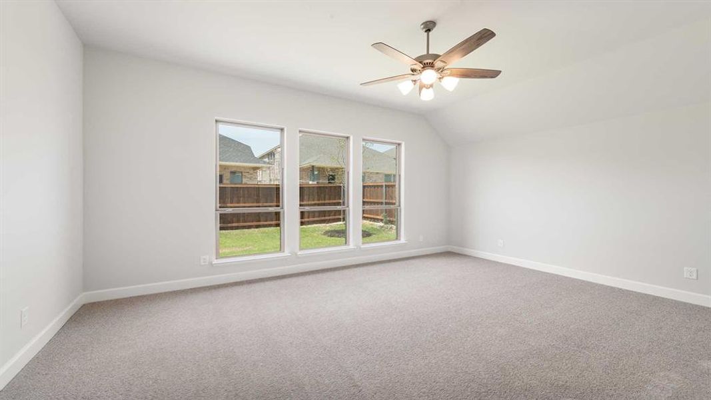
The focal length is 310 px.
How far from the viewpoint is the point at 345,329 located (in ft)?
9.00

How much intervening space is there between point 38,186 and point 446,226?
19.7 feet

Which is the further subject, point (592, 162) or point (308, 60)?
point (592, 162)

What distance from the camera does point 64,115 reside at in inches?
110

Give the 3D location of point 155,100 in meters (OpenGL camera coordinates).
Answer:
(-2.38, 1.19, -3.64)

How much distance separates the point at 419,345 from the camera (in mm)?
2430

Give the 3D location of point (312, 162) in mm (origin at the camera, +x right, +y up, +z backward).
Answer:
(-696, 605, -4914)

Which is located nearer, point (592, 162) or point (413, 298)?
point (413, 298)

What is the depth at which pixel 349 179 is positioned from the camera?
5250 mm

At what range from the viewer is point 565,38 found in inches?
119

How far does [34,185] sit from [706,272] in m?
6.41

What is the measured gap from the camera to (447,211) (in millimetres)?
6445

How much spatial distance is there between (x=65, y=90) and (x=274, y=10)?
2074mm

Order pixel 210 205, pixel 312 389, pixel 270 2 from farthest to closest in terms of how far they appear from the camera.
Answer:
pixel 210 205 → pixel 270 2 → pixel 312 389

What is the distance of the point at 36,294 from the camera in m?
2.28

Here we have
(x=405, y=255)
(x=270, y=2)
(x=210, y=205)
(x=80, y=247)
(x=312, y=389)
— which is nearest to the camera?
(x=312, y=389)

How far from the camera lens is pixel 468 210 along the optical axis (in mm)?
6074

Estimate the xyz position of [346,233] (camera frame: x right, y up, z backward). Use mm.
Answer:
(-150, -571, -5289)

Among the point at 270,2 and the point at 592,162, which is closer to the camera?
the point at 270,2

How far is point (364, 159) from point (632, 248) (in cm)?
397

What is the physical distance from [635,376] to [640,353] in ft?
1.40

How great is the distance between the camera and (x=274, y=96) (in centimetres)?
444

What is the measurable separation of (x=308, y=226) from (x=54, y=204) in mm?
2956
